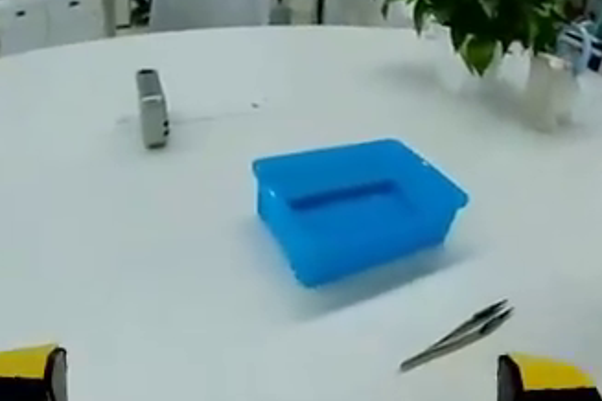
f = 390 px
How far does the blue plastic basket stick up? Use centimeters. 5.2 cm
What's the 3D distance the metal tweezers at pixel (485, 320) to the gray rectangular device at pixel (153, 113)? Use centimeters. 40.7 cm
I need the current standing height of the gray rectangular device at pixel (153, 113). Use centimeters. 7.0 cm
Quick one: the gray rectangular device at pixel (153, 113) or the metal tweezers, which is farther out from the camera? the gray rectangular device
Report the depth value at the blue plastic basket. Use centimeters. 38.1 cm
